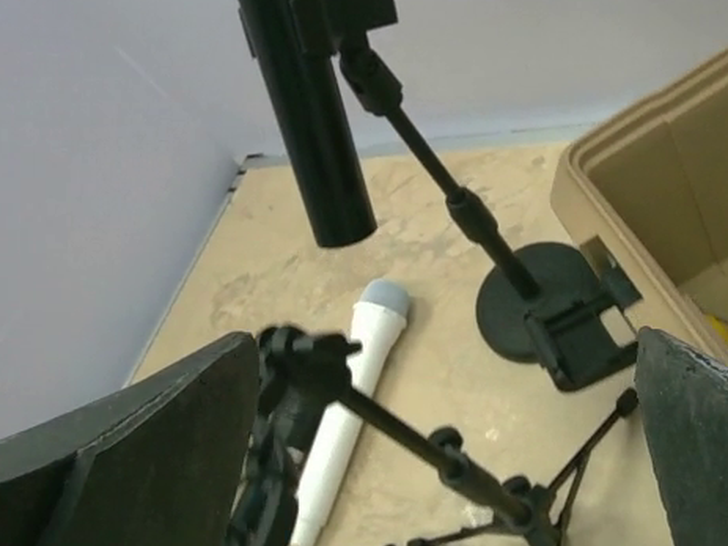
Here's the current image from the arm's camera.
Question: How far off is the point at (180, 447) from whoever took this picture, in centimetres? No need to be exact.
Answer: 11 cm.

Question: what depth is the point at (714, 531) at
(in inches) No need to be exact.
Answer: 4 in.

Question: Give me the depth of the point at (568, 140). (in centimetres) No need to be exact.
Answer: 64 cm.

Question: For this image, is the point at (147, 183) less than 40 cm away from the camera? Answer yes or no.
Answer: No.

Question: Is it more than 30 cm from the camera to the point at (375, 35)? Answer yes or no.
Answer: Yes.

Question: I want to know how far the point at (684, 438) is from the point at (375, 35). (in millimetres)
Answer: 614 mm.

